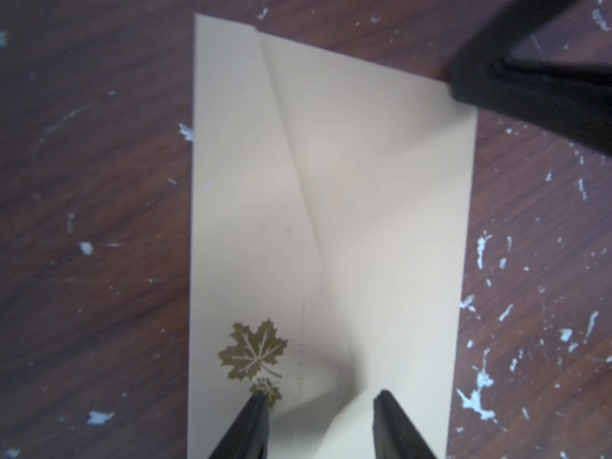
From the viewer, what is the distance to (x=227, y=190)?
0.293ft

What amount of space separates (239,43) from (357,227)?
72 millimetres

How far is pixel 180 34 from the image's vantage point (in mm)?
86

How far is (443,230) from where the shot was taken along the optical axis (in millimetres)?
106

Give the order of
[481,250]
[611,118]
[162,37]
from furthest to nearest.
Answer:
[481,250] > [162,37] > [611,118]

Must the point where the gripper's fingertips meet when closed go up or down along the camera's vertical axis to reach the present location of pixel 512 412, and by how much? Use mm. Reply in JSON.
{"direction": "down", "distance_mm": 30}

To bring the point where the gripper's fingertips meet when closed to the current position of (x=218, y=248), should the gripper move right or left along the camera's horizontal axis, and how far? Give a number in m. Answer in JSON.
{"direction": "left", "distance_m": 0.034}

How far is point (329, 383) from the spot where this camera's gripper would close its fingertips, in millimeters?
7

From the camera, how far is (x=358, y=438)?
10.2 cm

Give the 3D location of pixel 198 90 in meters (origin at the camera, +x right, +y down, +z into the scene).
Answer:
(-0.035, -0.042, 0.087)

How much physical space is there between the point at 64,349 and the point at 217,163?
7.2cm

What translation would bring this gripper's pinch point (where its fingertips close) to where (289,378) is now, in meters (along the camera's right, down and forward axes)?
(-0.011, -0.002, 0.002)

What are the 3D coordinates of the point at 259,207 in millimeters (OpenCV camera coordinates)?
(-16, -7, 91)

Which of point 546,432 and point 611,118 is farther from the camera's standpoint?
point 546,432

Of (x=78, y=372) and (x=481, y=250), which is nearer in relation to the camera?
(x=78, y=372)

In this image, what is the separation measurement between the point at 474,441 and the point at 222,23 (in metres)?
0.19

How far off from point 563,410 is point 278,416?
15.2 cm

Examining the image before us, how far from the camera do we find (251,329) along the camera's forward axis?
92 mm

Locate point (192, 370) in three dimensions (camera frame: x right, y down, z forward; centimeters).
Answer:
(-3.9, 4.6, 8.9)

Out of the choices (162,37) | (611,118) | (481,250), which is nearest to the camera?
(611,118)

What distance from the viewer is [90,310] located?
0.274ft

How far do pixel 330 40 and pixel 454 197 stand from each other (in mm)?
75

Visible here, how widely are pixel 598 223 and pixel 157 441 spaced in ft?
0.71

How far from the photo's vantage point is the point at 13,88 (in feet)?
0.26

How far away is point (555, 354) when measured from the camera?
12.3 centimetres

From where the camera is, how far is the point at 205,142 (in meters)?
0.09
